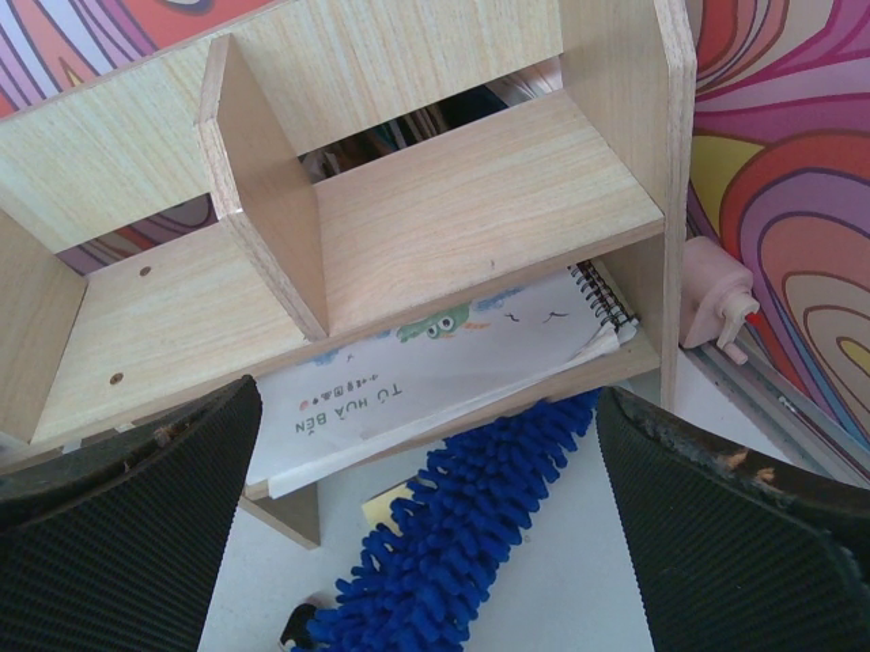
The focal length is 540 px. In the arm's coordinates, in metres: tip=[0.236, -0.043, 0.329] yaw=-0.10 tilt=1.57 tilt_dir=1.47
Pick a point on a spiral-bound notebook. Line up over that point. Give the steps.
Spiral-bound notebook: pixel (360, 400)
Going straight down, the gripper lands at: (565, 631)
Error right in the image ≈ -0.112 m
Error up in the image ≈ 0.131 m
Image right, in the arm's axes = (cos(yaw), sin(yaw)) = (cos(-0.10), sin(-0.10)) = (0.995, -0.100)
Image up, in the arm's axes = (-sin(yaw), cos(yaw)) = (0.100, 0.995)
Move = error right · image right + error up · image up = -0.112 · (0.995, -0.100) + 0.131 · (0.100, 0.995) = (-0.098, 0.142) m
Target = tip + move = (0.236, -0.043) + (-0.098, 0.142) = (0.138, 0.099) m
Length of the move = √((-0.098)² + 0.142²) = 0.173 m
Lined up before moving (within 0.02 m)? 0.173 ≥ 0.02, so no
